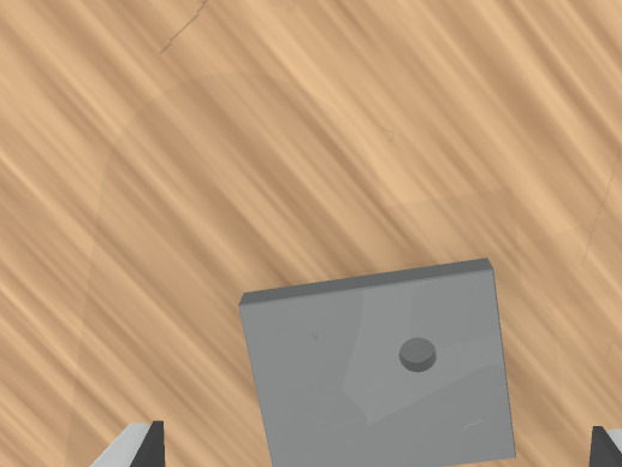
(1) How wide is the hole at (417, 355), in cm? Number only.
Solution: 1
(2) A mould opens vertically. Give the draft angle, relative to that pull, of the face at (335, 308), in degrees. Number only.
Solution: 90
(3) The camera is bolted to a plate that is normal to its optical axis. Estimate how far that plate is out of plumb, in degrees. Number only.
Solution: 73
